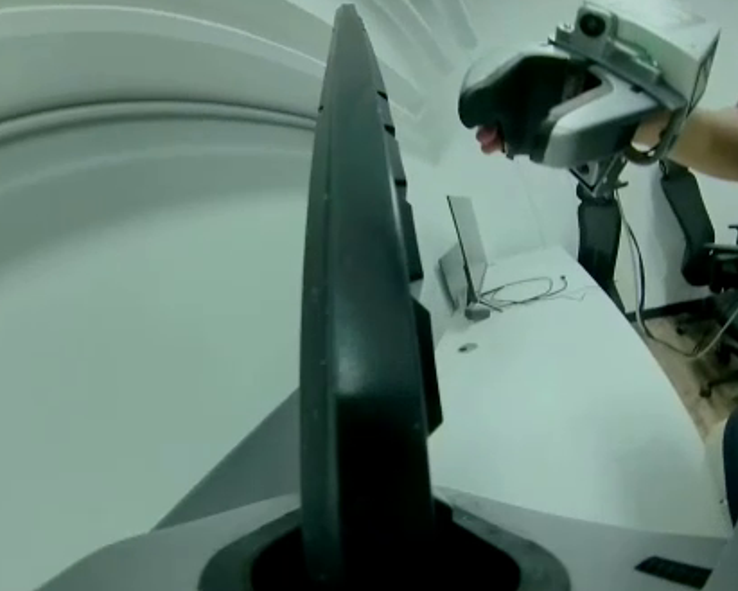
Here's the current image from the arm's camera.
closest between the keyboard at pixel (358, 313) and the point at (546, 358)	The keyboard at pixel (358, 313)
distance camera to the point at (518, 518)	5.7 cm
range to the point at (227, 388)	50.7 cm
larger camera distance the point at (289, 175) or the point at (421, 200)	The point at (421, 200)
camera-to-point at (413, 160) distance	141.0 cm
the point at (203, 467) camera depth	39.8 cm
